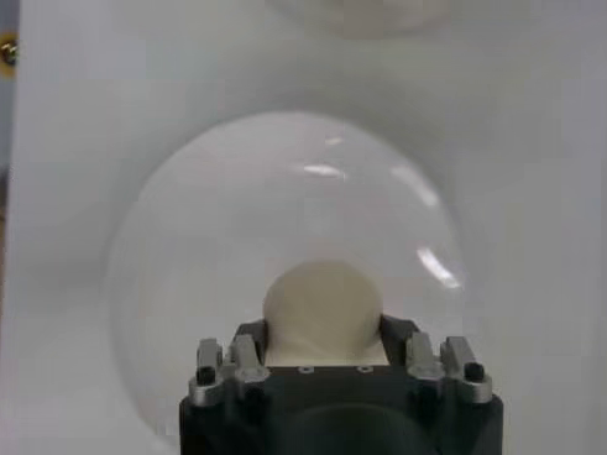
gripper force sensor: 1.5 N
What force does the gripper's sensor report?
1.5 N

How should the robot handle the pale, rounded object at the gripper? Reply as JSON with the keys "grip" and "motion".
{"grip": "gentle but steady, from both sides", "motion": "slow and smooth, without squeezing harder or dropping it"}

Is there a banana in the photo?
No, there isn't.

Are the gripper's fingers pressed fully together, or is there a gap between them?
There is a gap between the gripper's fingers.

How long would a straight line from the plate at (216,221) to the spot at pixel (470,90) be? I need it in mm. Roughly is fine. Tell me briefly.
About 285 millimetres apart.

